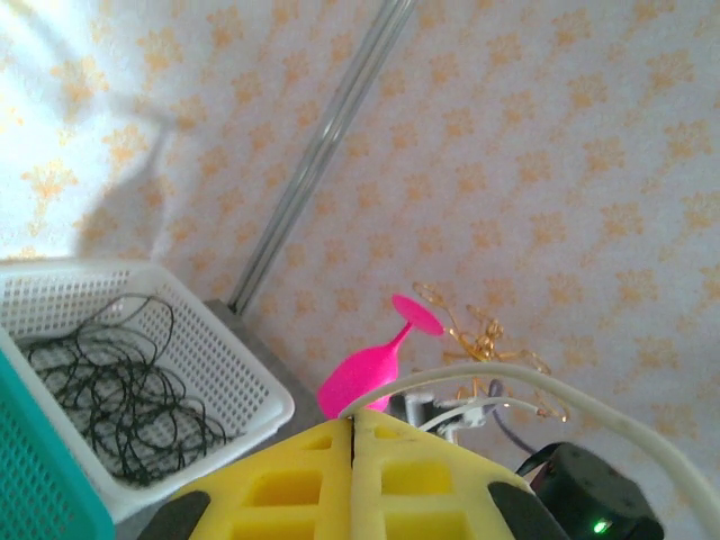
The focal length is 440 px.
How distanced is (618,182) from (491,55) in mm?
272

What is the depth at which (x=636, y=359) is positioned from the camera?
612 mm

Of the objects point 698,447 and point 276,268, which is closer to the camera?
point 698,447

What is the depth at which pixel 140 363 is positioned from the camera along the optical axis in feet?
2.066

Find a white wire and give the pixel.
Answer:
(495,369)

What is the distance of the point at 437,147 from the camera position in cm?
73.4

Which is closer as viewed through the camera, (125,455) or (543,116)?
(125,455)

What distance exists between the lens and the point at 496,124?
0.685 metres

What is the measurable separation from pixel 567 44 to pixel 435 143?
0.755ft

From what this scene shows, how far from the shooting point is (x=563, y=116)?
2.093ft

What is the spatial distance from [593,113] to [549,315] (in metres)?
0.296

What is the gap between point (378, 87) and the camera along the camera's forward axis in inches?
30.58

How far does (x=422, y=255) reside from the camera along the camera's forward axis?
2.485 ft

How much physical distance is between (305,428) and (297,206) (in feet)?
1.328

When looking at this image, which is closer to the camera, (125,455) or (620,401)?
(125,455)

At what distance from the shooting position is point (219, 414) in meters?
0.623

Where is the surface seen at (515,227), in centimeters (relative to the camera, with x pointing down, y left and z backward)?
(-6.7, -24.9, -68.1)

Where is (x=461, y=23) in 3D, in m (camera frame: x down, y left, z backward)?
(-0.396, -0.171, -0.700)
